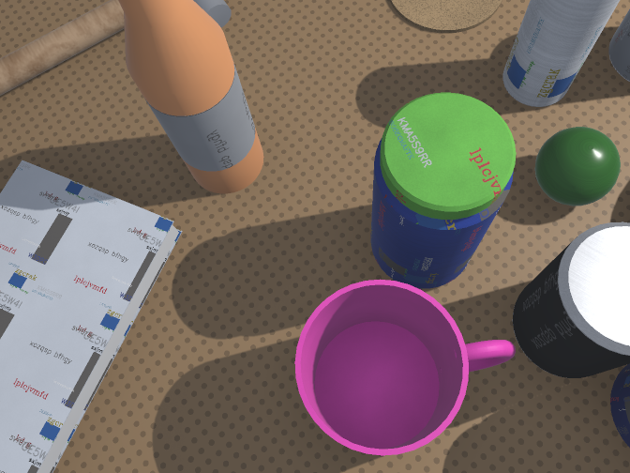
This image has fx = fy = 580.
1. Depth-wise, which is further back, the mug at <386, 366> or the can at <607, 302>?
mug
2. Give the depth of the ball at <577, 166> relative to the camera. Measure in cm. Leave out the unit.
39.2
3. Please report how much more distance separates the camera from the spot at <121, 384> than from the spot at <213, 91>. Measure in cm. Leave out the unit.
7.3
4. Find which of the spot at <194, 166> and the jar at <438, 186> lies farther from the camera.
spot at <194, 166>
